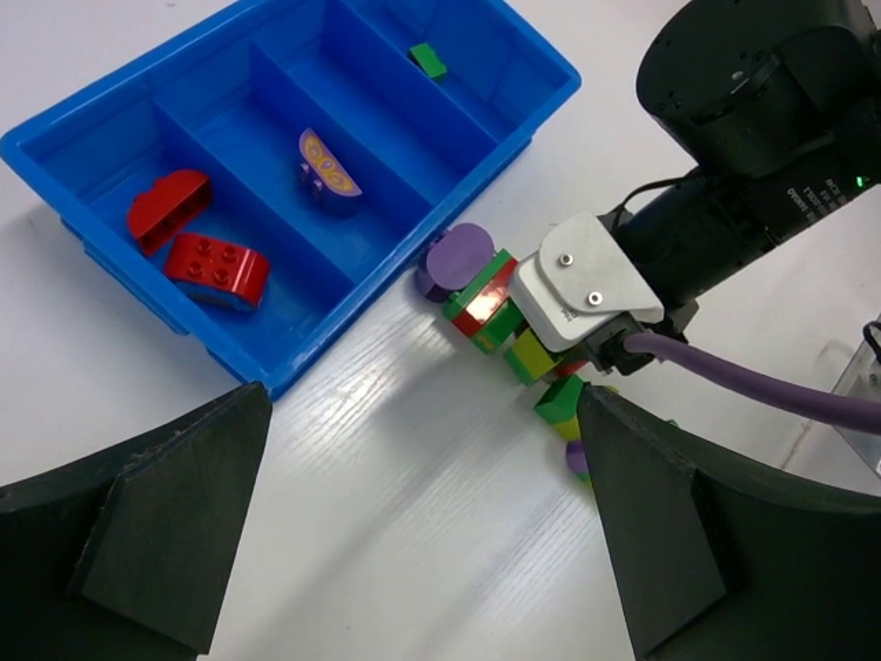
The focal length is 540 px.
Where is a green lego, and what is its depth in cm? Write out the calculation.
Position in the image: (423, 54)
Edges: (414, 46), (445, 76)
Span in pixels = sqrt((445 - 414)**2 + (76 - 46)**2) = 43 px
Physical span ~ 3.5 cm
Distance from the camera = focal length * physical span / span in pixels = 540 * 3.5 / 43 = 44.0 cm
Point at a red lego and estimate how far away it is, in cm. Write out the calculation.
Position in the image: (222, 274)
Edges: (208, 301), (224, 243)
Span in pixels = sqrt((224 - 208)**2 + (301 - 243)**2) = 60 px
Physical span ~ 4.0 cm
Distance from the camera = focal length * physical span / span in pixels = 540 * 4.0 / 60 = 36.0 cm
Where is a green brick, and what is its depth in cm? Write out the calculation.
Position in the image: (460, 302)
Edges: (445, 317), (505, 250)
Span in pixels = sqrt((505 - 445)**2 + (317 - 250)**2) = 90 px
Physical span ~ 6.9 cm
Distance from the camera = focal length * physical span / span in pixels = 540 * 6.9 / 90 = 41.4 cm
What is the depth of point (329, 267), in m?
0.35
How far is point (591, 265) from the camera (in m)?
0.22
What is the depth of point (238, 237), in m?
0.38
